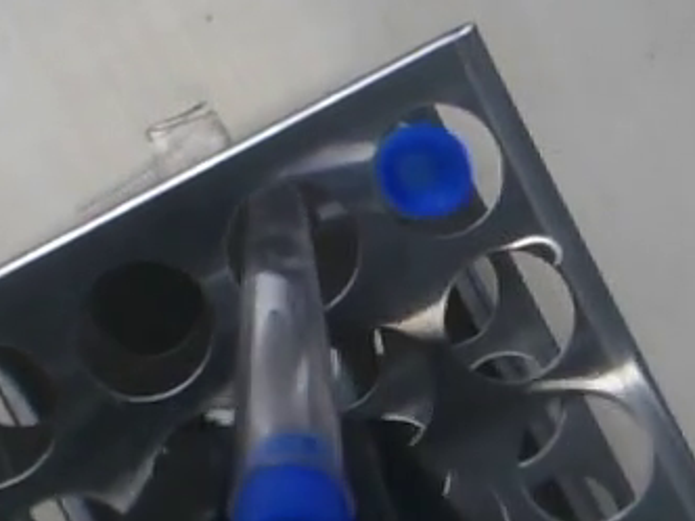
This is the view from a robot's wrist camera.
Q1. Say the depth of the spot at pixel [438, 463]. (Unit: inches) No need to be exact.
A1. Around 6 inches.

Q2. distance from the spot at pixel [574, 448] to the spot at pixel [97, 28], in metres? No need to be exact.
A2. Just about 0.14 metres.

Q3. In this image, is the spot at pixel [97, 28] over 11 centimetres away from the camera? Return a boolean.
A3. true

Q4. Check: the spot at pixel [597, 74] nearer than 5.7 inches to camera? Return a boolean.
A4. false

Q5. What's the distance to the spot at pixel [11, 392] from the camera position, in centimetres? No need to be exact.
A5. 15 centimetres.

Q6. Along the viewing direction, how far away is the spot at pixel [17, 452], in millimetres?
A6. Its depth is about 151 millimetres.

